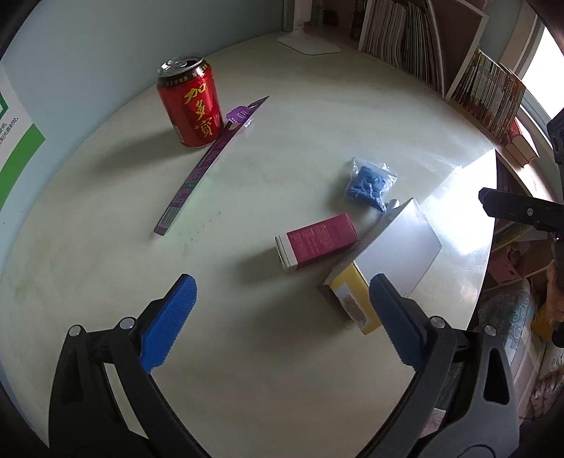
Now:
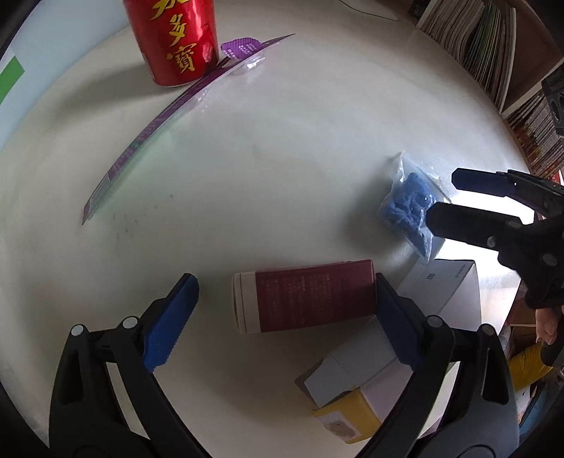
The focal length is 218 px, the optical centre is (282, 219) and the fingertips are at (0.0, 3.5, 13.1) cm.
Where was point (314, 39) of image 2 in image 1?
[283, 93]
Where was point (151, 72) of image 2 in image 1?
[182, 139]
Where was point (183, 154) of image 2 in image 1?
[220, 187]
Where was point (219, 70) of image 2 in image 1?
[228, 132]
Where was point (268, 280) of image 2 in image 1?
[294, 234]
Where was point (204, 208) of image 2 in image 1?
[241, 215]
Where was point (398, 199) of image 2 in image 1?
[355, 183]
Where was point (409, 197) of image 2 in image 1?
[361, 180]
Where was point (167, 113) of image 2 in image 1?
[205, 164]
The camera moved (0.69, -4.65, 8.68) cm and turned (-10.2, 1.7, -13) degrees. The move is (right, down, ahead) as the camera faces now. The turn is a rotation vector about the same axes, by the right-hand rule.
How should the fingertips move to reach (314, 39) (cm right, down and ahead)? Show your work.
Match in image 1: (283, 93)
Lens distortion: too large to triangulate
Depth by eye ~ 18.4 cm
Right of the camera ~ 3.7 cm
Down from the camera ~ -20.8 cm
Offset = (right, down, depth) - fingertips = (3.7, -20.8, 18.4) - (0.0, 3.5, 13.1) = (3.7, -24.3, 5.3) cm
Between the fingers? no
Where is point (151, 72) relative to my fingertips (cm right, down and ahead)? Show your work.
Match in image 1: (182, 139)
Lens distortion: too large to triangulate
Depth by eye ~ 12.4 cm
Right of the camera ~ -10.8 cm
Down from the camera ~ -12.2 cm
Offset = (right, down, depth) - fingertips = (-10.8, -12.2, 12.4) - (0.0, 3.5, 13.1) = (-10.8, -15.7, -0.7) cm
Between the fingers? no
